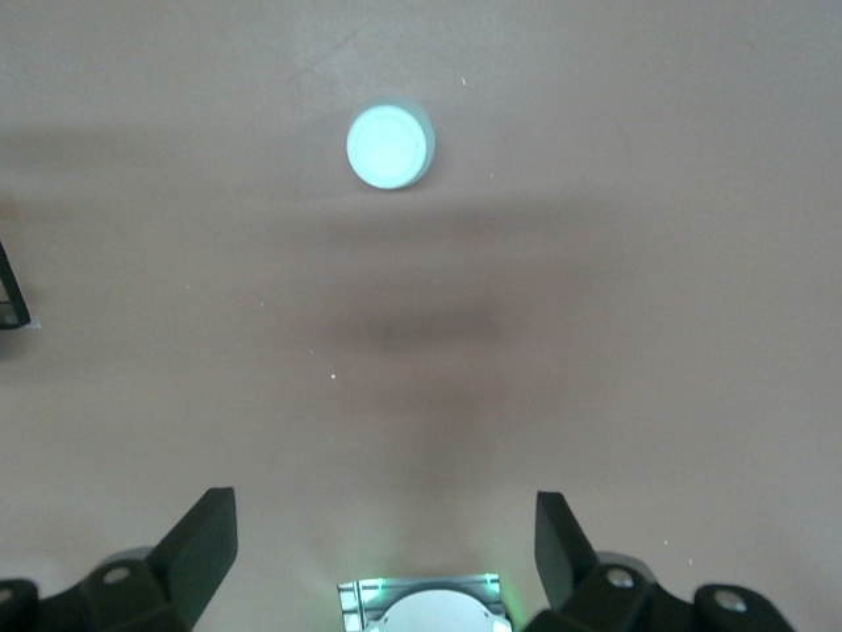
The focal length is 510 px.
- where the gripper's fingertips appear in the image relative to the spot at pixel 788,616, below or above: Above.
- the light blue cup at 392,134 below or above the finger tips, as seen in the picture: Above.
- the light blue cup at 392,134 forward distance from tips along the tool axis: 21.2 cm.
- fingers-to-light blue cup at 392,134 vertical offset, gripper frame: 16.4 cm up.
